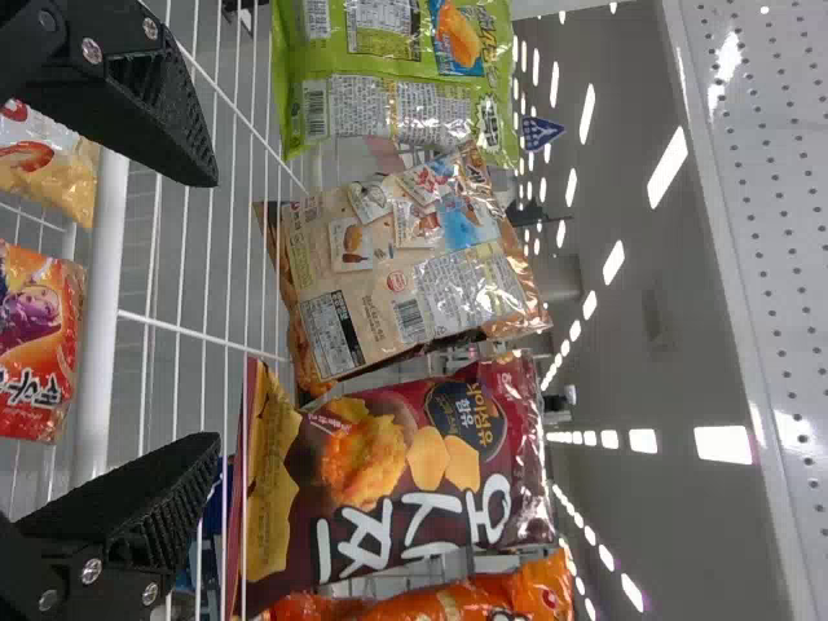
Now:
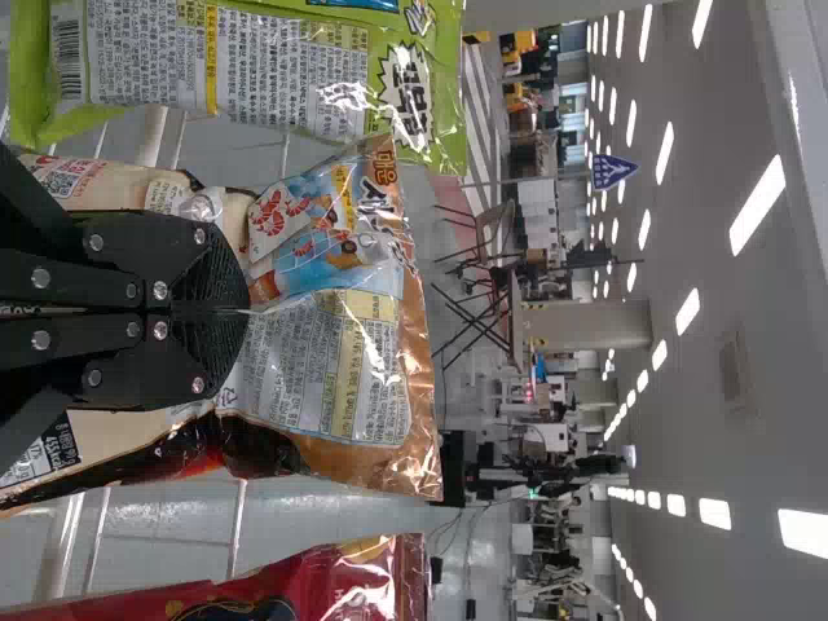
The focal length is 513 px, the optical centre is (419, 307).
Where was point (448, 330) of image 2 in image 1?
hidden
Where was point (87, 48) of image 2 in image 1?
[328, 106]
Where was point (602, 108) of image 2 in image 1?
[525, 68]
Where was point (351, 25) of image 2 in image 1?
[461, 85]
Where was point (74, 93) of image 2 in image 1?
[319, 131]
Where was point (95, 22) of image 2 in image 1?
[333, 92]
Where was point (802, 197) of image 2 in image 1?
[697, 178]
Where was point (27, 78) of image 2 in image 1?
[285, 122]
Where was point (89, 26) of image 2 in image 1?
[330, 94]
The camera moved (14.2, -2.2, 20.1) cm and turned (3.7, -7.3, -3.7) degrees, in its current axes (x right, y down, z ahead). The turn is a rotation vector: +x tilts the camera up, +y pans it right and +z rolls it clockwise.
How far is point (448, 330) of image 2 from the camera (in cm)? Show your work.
Same point in image 1: hidden, so can't triangulate
Estimated depth ~ 446.5 cm
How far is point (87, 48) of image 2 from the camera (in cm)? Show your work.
Same point in image 1: (328, 106)
Lens distortion: small
Corrected for the turn = (328, 106) rotated by (-3.7, 7.3, 3.7) degrees = (407, 142)
Shift in x = 407 - 87 = 320 px
Pixels from centre = 407 - 419 = -12 px
Depth = (focal length * move right - pixels from centre * move ahead) / shift = (513 * 14.2 - (-12) * 20.1) / 320 = (7284.6 - (-241.2)) / 320 = 7525.8 / 320 = 23.5 cm
